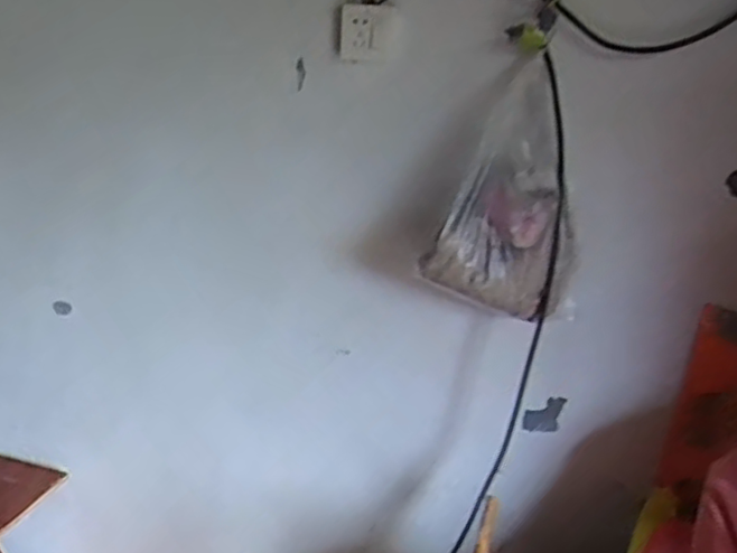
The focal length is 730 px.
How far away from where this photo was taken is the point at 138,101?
4.400 feet

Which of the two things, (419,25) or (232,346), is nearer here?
(419,25)

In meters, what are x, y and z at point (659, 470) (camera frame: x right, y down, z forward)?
(0.463, 0.310, 1.170)

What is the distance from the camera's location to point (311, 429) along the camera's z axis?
1347 mm

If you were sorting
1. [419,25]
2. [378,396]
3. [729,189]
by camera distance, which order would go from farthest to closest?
[378,396]
[419,25]
[729,189]

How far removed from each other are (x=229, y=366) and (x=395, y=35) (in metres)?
0.661

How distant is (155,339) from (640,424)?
0.879 metres

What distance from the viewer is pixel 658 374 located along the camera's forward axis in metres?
1.566

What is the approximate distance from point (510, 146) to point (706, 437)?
542 millimetres

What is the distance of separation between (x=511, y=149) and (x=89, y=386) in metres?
0.955

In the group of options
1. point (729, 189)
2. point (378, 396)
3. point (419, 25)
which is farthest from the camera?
point (378, 396)

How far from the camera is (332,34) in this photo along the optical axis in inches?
46.86

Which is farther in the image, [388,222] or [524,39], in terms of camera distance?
[388,222]

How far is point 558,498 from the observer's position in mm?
1265

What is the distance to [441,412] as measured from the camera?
4.083 feet

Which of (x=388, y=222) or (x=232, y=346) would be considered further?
(x=232, y=346)

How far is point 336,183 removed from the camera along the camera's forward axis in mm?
1237

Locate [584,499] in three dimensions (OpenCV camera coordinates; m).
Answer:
(0.366, 0.380, 1.247)

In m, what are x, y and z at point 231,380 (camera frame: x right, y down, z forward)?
(-0.257, 0.194, 1.374)

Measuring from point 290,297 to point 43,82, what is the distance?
2.067 ft

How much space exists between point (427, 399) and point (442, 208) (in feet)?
1.066

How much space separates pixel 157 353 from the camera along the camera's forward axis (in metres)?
1.413

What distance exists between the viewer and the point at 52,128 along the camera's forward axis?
1387 millimetres
